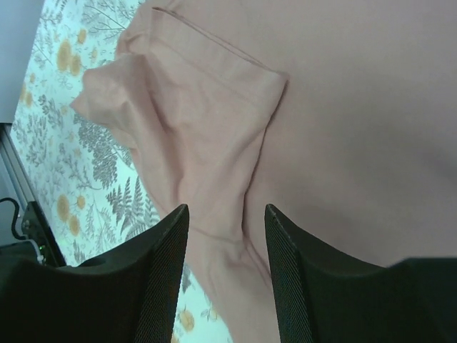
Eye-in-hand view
Direction to move the gripper sideways, toward the pink cloth near (358, 160): right.
Going from the floral cloth near (96, 204) to the pink cloth near (358, 160) in camera left/right, up/down and forward/back terms: 9.7 inches to the right, 1.8 inches up and 7.2 inches back.
